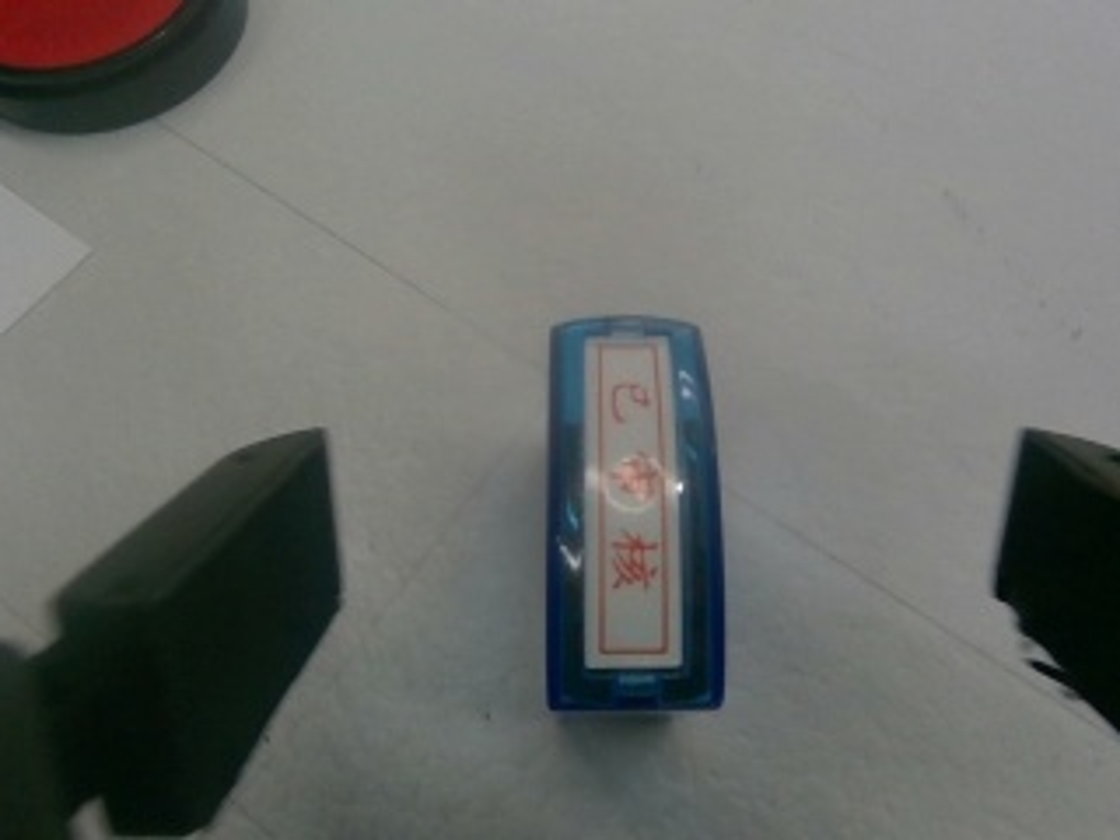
### What's the actual width across the blue translucent rectangular stamp?
1.9 centimeters

### The blue translucent rectangular stamp length?
4.6 centimeters

### From this vantage point, how far off is the blue translucent rectangular stamp?
8.1 centimeters

